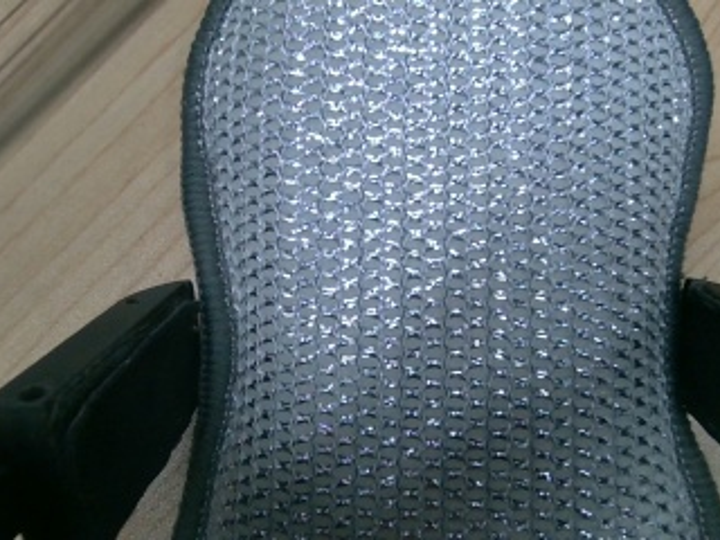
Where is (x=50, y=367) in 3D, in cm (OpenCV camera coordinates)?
(-3.8, 1.2, 6.2)

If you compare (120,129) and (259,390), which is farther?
(120,129)

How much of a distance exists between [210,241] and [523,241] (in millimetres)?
51

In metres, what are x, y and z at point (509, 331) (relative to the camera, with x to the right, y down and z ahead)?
(0.024, 0.010, 0.077)

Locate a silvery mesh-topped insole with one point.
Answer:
(446,226)

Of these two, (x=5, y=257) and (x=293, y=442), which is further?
(x=5, y=257)

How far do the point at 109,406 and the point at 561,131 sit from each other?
0.078m

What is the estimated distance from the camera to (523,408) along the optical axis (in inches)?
2.98

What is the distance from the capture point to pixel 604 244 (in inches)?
3.06

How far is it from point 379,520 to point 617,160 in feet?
0.228

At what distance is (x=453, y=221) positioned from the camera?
0.258 ft

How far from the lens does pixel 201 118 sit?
0.269ft

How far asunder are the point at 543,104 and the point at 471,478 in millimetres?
61

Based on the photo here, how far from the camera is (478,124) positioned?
8.0cm

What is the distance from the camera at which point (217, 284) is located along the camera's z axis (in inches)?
3.18

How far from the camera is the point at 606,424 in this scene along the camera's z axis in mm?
76

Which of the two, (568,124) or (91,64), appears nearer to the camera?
(568,124)

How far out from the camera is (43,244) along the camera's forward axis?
0.103 m
